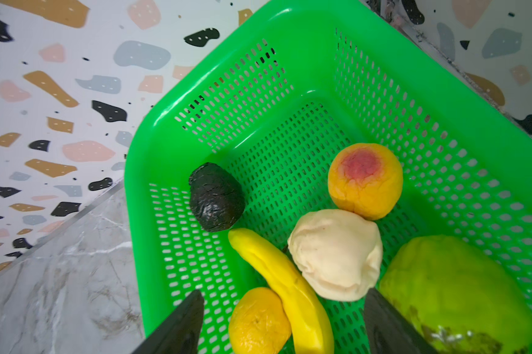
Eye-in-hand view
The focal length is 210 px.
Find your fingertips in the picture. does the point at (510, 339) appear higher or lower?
In the picture, the point at (510, 339) appears lower than the fingertips.
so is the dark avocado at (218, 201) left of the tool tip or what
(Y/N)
Y
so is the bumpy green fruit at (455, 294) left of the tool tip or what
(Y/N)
N
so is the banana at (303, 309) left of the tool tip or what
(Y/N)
N
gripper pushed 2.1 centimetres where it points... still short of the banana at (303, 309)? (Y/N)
Y
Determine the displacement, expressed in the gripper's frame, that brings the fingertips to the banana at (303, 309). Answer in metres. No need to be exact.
It's 0.02 metres right, 0.08 metres down and 0.05 metres forward.
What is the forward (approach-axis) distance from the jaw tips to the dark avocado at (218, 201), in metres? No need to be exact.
Still 0.12 metres.
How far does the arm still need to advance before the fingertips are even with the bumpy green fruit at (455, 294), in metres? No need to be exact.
Around 0.01 metres to go.
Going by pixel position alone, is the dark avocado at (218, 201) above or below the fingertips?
In the image, the dark avocado at (218, 201) is above the fingertips.
